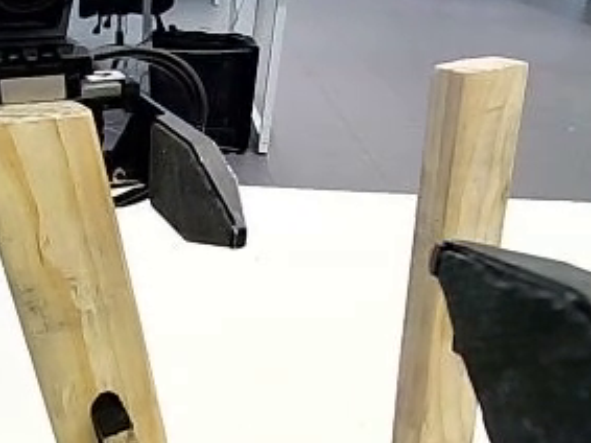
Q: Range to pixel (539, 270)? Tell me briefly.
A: It's 0.077 m away.
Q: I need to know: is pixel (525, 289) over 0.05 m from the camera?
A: yes
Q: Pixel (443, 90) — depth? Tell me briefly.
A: Its depth is about 0.219 m.
